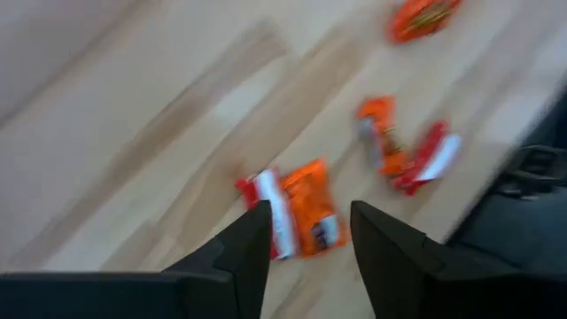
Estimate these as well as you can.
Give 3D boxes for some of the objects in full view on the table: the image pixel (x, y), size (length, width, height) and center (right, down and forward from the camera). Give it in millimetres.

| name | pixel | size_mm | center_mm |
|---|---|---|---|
| orange candy wrapper | [376, 115] | [73, 32, 18] | [89, -19, 260] |

